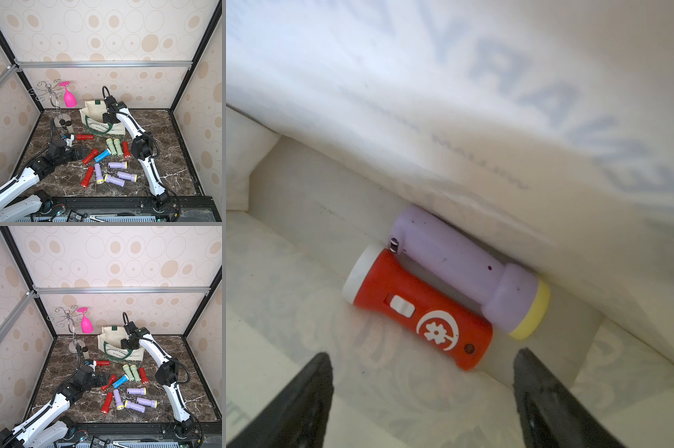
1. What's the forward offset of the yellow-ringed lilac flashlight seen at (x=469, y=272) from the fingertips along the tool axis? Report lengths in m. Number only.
0.083
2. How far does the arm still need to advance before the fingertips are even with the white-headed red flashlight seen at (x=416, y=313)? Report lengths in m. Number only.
0.075
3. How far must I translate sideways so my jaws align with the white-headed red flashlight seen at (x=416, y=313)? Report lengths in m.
left by 0.006
